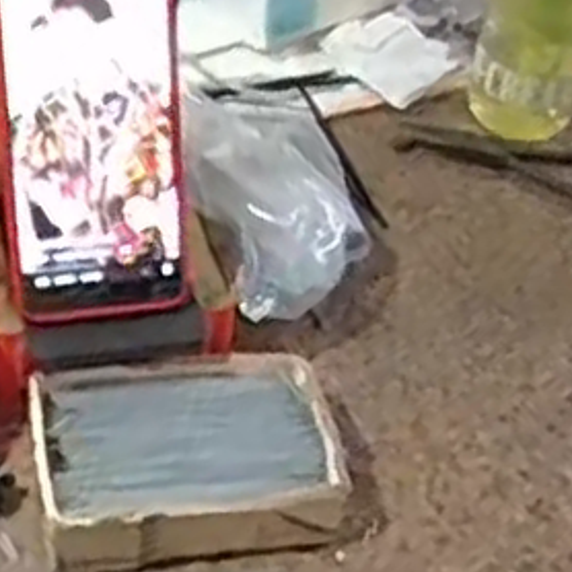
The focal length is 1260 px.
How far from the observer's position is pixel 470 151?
79.8cm

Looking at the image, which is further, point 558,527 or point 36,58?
point 558,527

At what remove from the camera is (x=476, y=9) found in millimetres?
894

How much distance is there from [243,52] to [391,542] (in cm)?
38.7

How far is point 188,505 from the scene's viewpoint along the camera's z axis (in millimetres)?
525

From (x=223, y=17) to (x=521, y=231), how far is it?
25.7 cm

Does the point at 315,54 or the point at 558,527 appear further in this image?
the point at 315,54

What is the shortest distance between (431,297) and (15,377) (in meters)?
0.239

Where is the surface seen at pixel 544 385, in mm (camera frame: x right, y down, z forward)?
(134, 52, 658)

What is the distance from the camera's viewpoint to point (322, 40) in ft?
2.813

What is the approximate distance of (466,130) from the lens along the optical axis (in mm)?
819

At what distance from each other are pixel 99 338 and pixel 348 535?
0.467 ft

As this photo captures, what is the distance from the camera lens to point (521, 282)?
2.351 ft

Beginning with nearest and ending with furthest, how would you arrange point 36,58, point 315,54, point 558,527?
point 36,58 < point 558,527 < point 315,54

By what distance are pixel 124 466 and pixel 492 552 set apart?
0.170 metres

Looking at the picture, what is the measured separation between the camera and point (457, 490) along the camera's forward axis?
60.0cm

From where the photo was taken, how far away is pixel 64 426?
557 millimetres

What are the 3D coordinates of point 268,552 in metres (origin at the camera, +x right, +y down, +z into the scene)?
(-0.008, 0.116, 0.557)

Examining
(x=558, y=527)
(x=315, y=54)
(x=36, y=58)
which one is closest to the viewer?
(x=36, y=58)

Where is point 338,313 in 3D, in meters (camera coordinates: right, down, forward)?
(0.028, 0.015, 0.678)

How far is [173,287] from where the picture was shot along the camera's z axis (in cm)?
57.3

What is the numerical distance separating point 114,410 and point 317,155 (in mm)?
218
